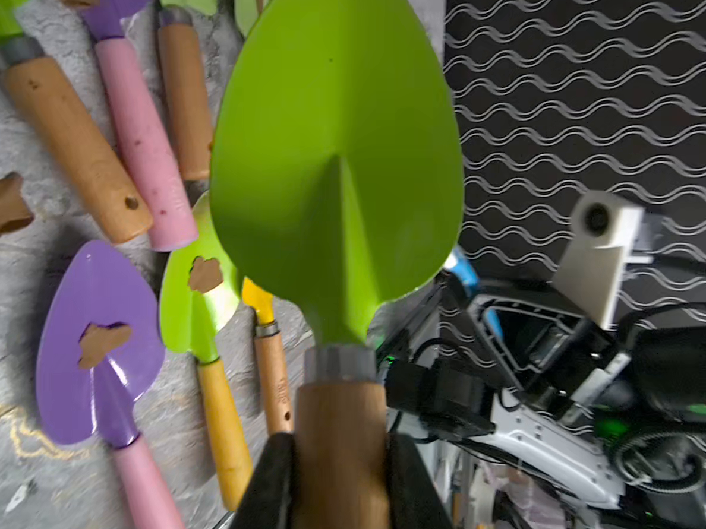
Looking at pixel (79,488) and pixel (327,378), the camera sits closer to pixel (327,378).
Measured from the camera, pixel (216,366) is 27.8 centimeters away.
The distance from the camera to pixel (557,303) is 27.2 centimeters.
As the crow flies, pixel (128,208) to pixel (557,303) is 26.4 centimeters.
